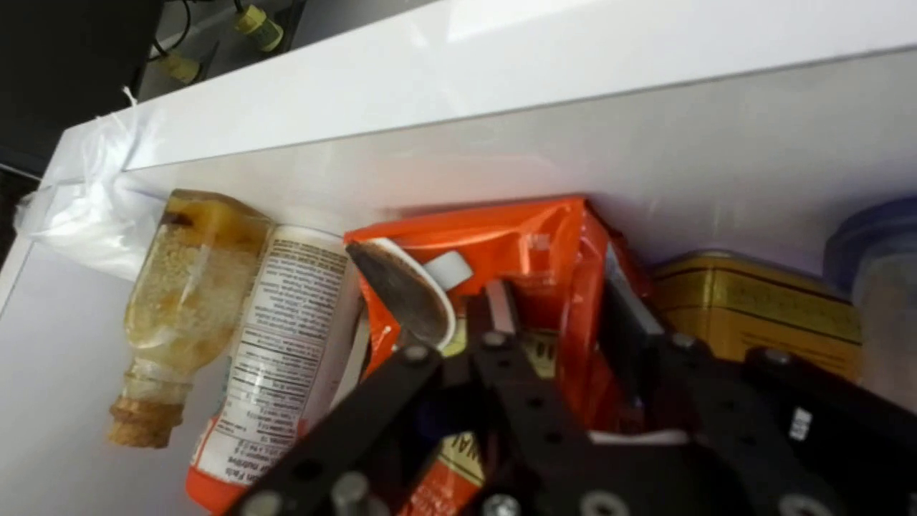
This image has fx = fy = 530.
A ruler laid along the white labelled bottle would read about 12.6cm.
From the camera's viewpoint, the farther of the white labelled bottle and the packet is the white labelled bottle.
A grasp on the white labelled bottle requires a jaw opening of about 5.3cm.
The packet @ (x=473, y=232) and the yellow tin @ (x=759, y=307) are 9.4cm apart.
